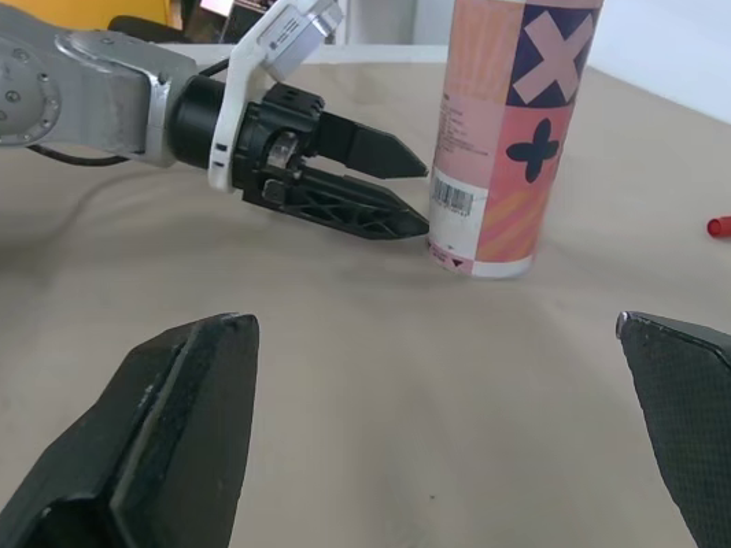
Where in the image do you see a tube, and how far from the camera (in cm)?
(516, 119), 24.3cm
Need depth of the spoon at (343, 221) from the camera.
This image doesn't seem to have a spoon in it.
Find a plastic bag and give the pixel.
I can't spot any plastic bag.
